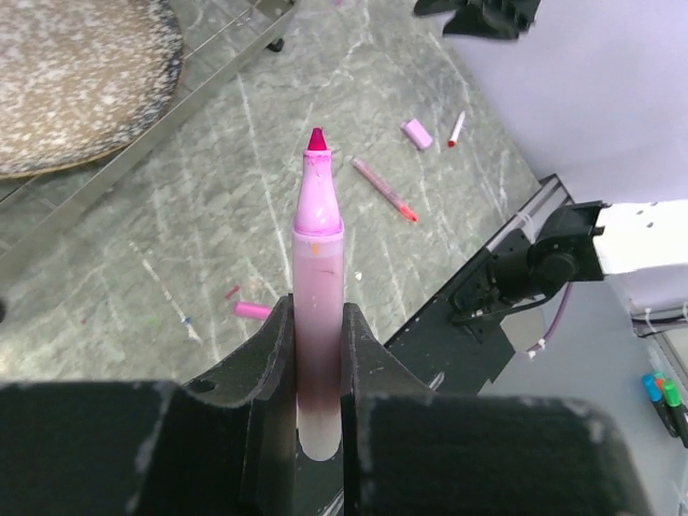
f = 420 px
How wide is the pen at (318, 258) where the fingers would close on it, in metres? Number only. 0.014
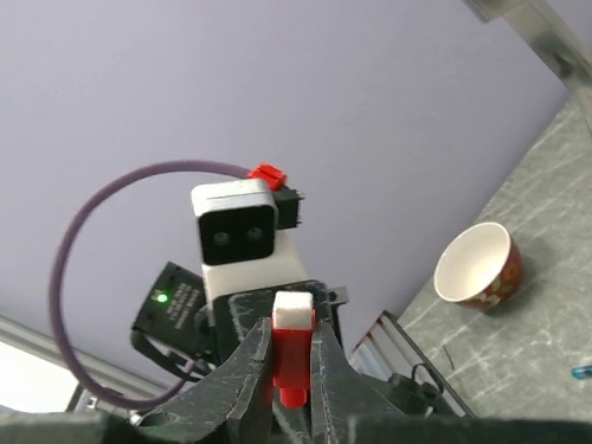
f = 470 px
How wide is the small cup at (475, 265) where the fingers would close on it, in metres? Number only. 0.116
